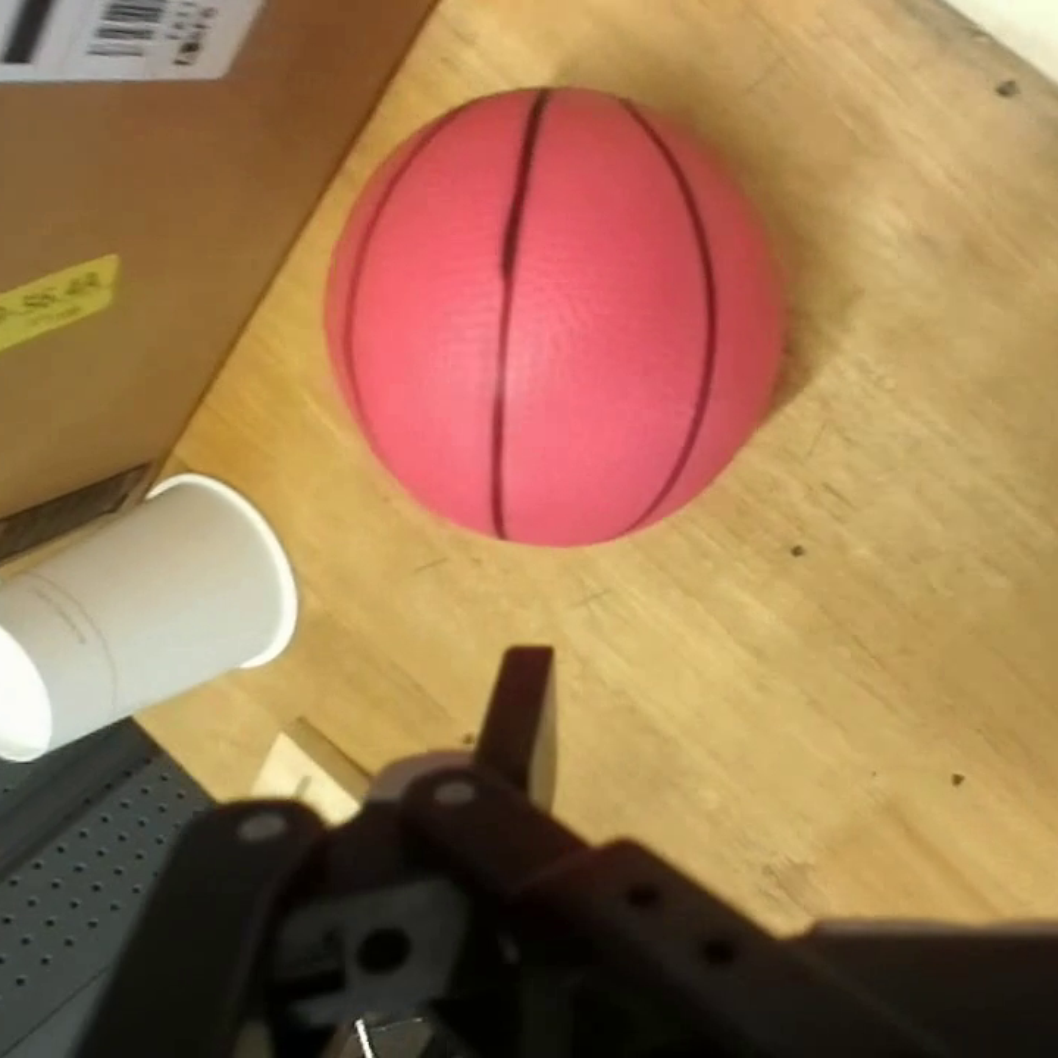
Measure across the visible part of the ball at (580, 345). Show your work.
Real size ≈ 10.8 cm
Edge pixels: (391, 156), (713, 478)
Apparent size = sqrt((713 - 391)^2 + (478 - 156)^2) = 455 px
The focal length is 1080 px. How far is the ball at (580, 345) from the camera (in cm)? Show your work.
Depth = focal length * real size / apparent size = 1080 * 10.8 / 455 = 25.6 cm
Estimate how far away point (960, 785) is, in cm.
35.4
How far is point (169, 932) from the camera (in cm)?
9.2
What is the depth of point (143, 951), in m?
0.089
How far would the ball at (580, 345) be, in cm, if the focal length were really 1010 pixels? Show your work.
Depth = focal length * real size / apparent size = 1010 * 10.8 / 455 = 24.0 cm
